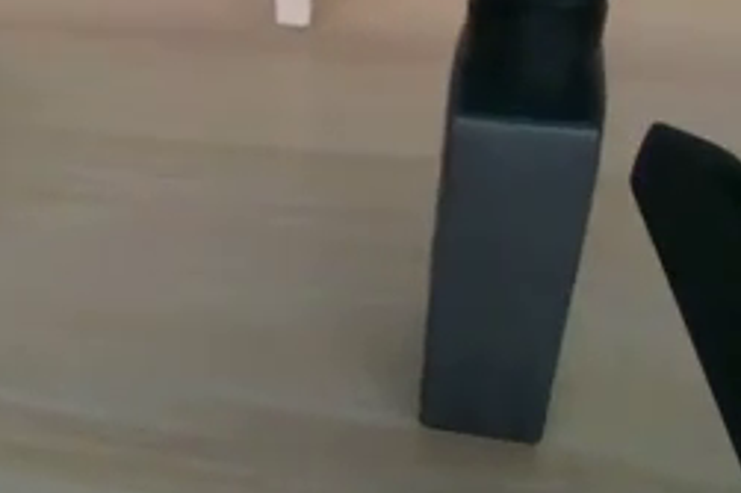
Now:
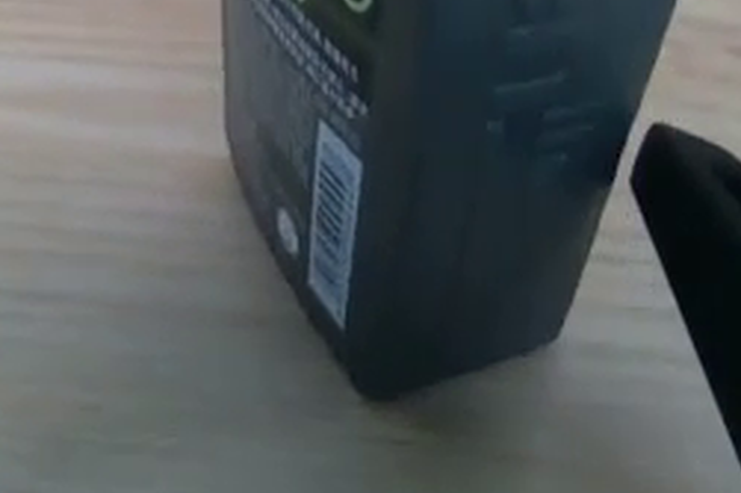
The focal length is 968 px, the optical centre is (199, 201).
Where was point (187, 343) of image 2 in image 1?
[375, 330]
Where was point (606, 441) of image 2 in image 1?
[588, 378]
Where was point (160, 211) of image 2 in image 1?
[355, 269]
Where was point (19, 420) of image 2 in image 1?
[295, 358]
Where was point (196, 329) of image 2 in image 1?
[379, 323]
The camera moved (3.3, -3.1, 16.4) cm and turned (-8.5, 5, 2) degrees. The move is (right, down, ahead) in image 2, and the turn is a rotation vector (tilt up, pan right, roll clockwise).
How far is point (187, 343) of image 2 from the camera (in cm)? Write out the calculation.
Match in image 1: (375, 330)
Lens distortion: small
With the camera's turn undone = (375, 330) rotated by (8.5, -5, -2) degrees = (289, 180)
Parallax in y = 180 - 343 = -163 px
Pixels from centre = 180 - 201 = -21 px
Depth = (focal length · move down - pixels from centre · move ahead) / parallax = (968 · (-3.1) - (-21) · 16.4) / (-163) = (-3000.8 - (-344.4)) / (-163) = -2656.4 / (-163) = 16.3 cm
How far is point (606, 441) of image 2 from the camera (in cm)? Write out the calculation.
Match in image 1: (588, 378)
Lens distortion: small
With the camera's turn undone = (588, 378) rotated by (8.5, -5, -2) degrees = (491, 218)
Parallax in y = 218 - 441 = -223 px
Pixels from centre = 218 - 201 = 17 px
Depth = (focal length · move down - pixels from centre · move ahead) / parallax = (968 · (-3.1) - 17 · 16.4) / (-223) = (-3000.8 - 278.8) / (-223) = -3279.6 / (-223) = 14.7 cm
